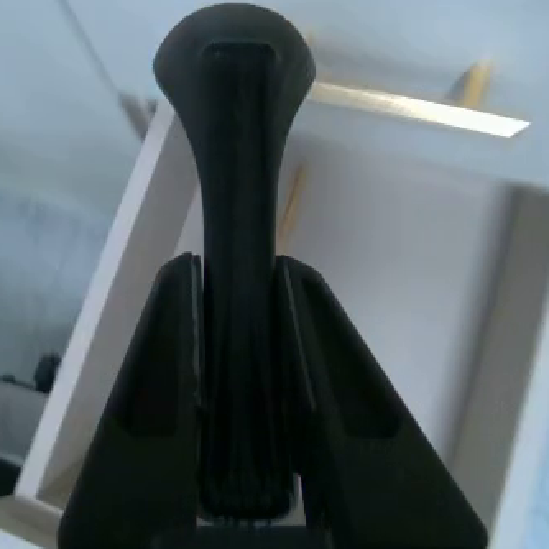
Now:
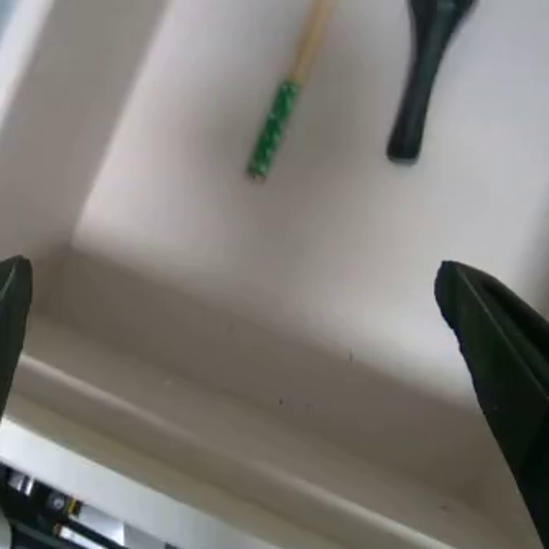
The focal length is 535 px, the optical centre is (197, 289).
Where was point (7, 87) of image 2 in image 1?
[85, 362]
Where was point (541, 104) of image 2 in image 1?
[435, 317]
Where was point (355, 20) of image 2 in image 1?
[304, 264]
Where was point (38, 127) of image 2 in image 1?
[100, 373]
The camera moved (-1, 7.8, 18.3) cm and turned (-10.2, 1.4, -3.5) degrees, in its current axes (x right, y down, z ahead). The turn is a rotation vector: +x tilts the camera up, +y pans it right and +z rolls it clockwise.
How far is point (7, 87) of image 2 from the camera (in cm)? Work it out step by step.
Same point in image 1: (85, 362)
Lens distortion: small
With the camera's turn undone = (85, 362) rotated by (10.2, -1.4, 3.5) degrees = (71, 259)
Parallax in y = 259 - 87 = 172 px
Pixels from centre = 259 - 289 = -30 px
Depth = (focal length × move down - pixels from centre × move ahead) / parallax = (535 × 7.8 - (-30) × 18.3) / 172 = (4173 - (-549)) / 172 = 4722 / 172 = 27.5 cm
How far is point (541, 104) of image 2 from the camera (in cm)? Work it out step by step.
Same point in image 1: (435, 317)
Lens distortion: too large to triangulate
Depth by eye ≈ 38.0 cm
